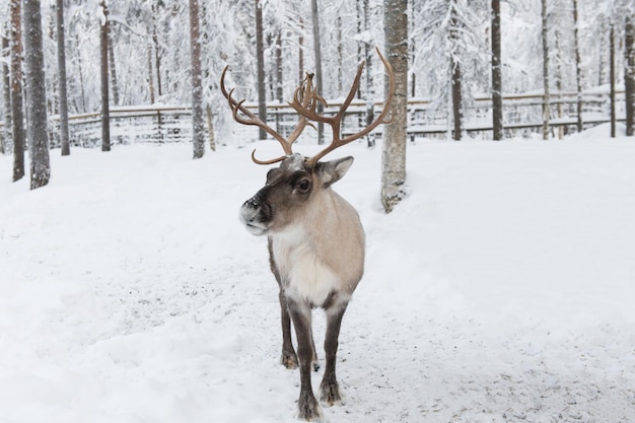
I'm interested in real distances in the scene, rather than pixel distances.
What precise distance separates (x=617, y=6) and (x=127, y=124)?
20.8 m

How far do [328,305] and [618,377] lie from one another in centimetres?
261

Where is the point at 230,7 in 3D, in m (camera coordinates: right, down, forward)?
(-3.60, -8.47, 21.62)

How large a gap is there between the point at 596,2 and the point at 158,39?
2268 centimetres

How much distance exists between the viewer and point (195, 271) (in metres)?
8.02

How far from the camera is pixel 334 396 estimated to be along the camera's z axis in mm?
4297

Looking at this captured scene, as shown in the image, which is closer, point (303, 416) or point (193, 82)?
point (303, 416)

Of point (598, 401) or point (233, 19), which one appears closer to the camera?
point (598, 401)

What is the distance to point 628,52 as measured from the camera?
18.5 m

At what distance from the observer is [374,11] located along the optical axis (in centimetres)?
1942

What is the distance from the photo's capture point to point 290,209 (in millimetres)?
3938

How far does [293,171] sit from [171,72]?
2104 centimetres

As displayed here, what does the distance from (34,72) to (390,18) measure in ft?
30.9

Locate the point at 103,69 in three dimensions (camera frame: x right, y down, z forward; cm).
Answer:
(-861, -573, 2100)

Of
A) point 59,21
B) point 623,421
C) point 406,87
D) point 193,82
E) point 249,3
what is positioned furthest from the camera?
point 249,3

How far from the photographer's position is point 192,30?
16438 mm

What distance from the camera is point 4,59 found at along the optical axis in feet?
58.9

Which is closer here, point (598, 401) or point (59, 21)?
point (598, 401)

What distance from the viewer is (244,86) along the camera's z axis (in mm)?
26344

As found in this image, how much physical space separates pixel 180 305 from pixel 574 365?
15.0ft

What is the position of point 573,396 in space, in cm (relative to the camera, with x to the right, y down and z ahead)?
(211, 152, 429)

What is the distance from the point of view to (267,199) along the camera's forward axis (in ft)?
12.5

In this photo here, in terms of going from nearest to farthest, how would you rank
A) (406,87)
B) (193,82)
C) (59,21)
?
(406,87)
(193,82)
(59,21)
